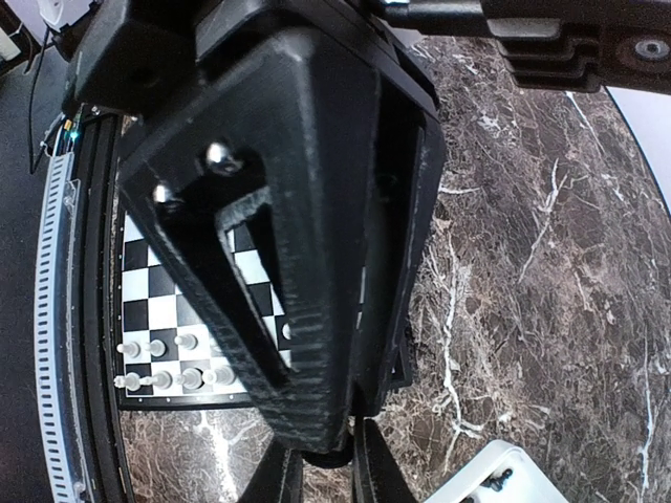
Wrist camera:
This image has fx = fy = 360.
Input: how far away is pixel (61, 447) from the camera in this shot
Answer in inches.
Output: Close to 11.4in.
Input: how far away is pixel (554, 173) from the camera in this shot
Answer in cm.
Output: Maybe 35.5cm.
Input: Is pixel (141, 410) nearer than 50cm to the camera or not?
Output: Yes
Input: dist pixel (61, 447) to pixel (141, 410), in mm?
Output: Estimated: 140mm.
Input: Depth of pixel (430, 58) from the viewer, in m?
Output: 0.416m or so.
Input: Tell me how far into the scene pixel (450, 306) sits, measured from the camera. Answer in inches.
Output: Its depth is about 12.6in.
